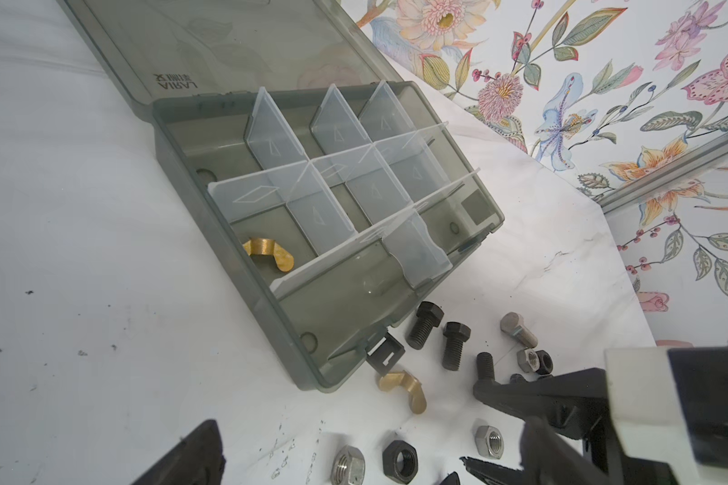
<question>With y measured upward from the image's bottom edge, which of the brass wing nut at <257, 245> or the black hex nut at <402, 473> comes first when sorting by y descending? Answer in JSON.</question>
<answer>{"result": "the brass wing nut"}</answer>
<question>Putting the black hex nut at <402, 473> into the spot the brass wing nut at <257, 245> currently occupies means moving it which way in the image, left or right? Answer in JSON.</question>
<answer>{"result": "left"}</answer>
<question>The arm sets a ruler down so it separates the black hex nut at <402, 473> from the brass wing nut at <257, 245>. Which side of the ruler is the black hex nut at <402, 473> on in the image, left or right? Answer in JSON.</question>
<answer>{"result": "right"}</answer>
